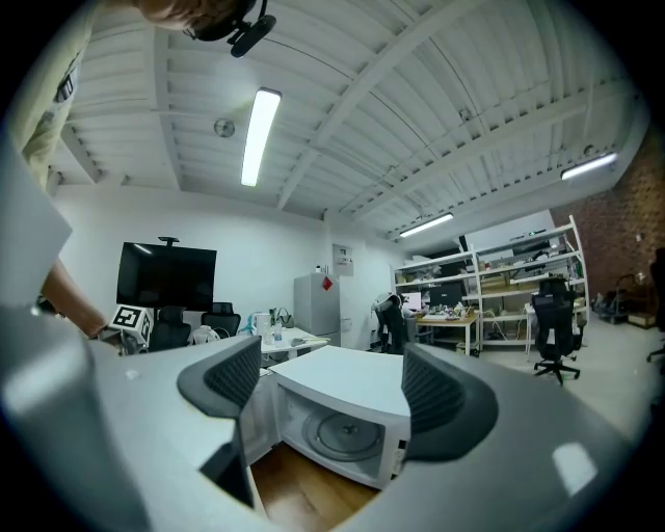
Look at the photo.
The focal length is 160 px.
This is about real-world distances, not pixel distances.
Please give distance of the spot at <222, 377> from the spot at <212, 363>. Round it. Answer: Around 1 cm
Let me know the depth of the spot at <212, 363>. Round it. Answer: Around 5 cm
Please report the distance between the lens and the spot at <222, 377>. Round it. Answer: Around 5 cm
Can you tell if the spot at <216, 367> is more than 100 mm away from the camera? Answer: No
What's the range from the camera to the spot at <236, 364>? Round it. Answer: Around 6 cm
